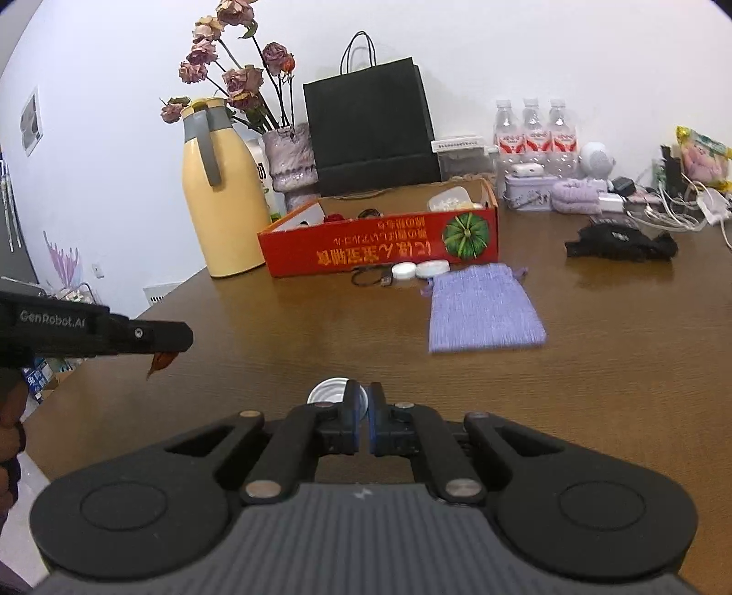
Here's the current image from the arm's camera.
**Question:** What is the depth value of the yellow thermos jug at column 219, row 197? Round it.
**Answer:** Estimated at 49 cm.

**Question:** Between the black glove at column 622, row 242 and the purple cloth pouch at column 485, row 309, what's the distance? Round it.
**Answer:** Just about 22 cm.

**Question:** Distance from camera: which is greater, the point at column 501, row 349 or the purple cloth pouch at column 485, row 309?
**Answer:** The purple cloth pouch at column 485, row 309 is deeper.

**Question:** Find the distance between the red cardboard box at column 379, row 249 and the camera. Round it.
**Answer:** Estimated at 43 cm.

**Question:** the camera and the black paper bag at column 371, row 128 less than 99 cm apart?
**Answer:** yes

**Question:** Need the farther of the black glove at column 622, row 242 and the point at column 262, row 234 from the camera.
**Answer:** the point at column 262, row 234

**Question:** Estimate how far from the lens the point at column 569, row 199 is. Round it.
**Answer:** 51 cm.

